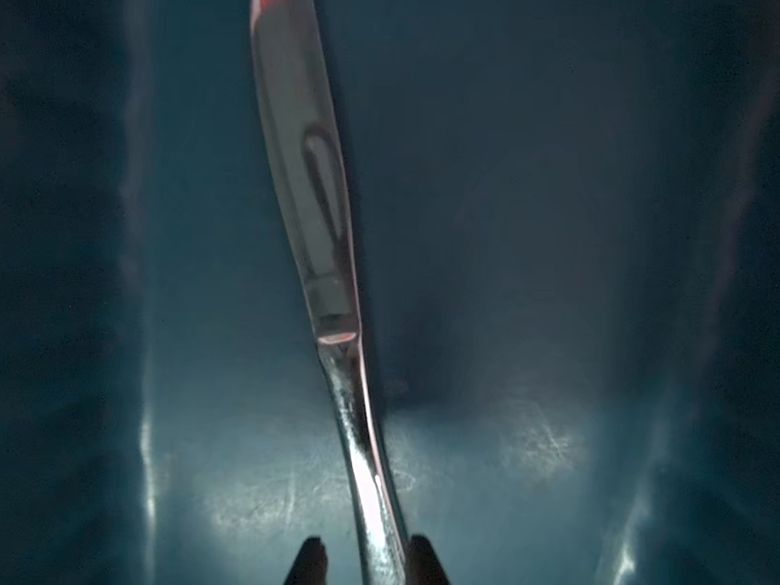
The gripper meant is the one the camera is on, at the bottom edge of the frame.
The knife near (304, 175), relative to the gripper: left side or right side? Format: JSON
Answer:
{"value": "left"}
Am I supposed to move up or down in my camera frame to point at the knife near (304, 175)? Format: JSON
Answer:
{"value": "up"}
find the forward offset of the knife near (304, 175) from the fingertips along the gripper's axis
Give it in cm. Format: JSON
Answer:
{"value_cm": 4.8}
